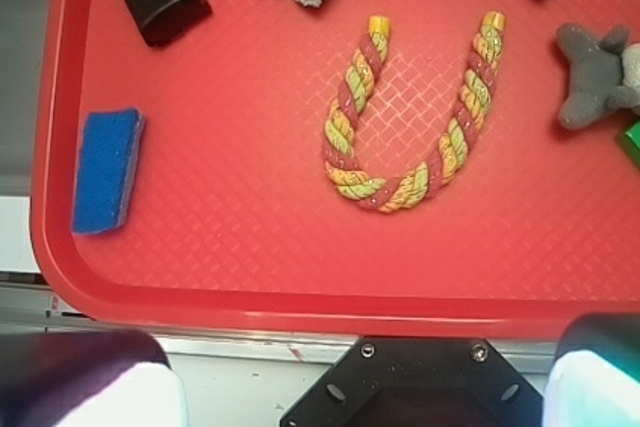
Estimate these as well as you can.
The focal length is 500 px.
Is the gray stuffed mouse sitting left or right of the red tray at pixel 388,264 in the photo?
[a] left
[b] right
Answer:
b
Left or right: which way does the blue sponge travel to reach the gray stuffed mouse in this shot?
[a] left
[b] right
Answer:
b
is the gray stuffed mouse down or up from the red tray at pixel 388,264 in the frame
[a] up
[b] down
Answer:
a
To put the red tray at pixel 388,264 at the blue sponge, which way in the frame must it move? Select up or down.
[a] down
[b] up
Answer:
b
